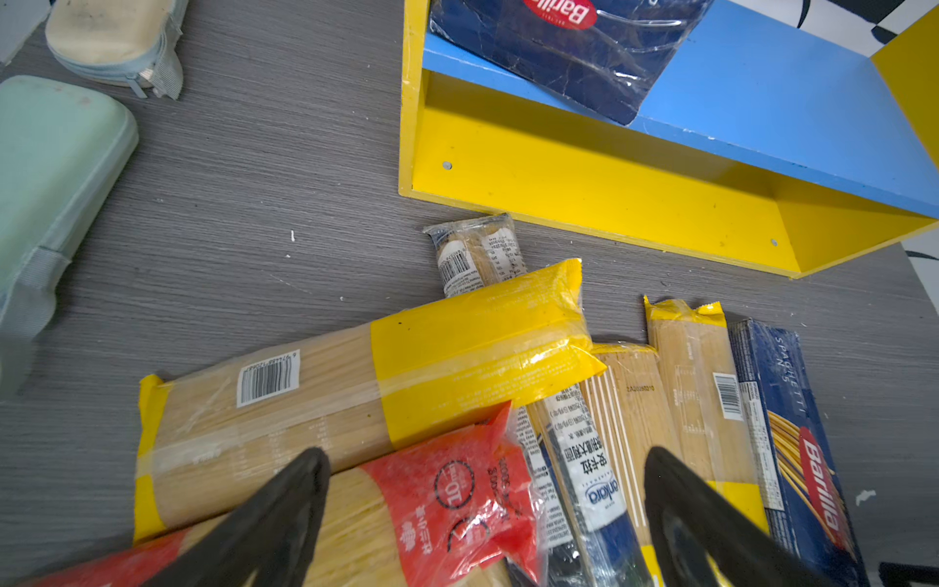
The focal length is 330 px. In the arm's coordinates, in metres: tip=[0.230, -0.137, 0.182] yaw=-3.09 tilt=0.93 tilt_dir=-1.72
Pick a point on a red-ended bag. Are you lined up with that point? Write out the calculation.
Red-ended bag: at (446, 498)
Going straight down, the gripper lands at: (433, 460)
Offset right in the picture ≈ 0.006 m
Offset up in the picture ≈ -0.015 m
Picture right, in the arm's axes = (cos(yaw), sin(yaw)) = (cos(-3.09), sin(-3.09)) = (-0.999, -0.052)
Picture up, in the arm's axes = (-sin(yaw), cos(yaw)) = (0.052, -0.999)
Move = offset right × picture right + offset up × picture up = 0.006 × (-0.999, -0.052) + (-0.015) × (0.052, -0.999) = (-0.007, 0.015) m
Target = tip + move = (0.230, -0.137) + (-0.007, 0.015) = (0.223, -0.122) m
Distance to move = √((-0.007)² + 0.015²) = 0.017 m
Lined up (within 0.02 m)? 0.017 < 0.02, so yes
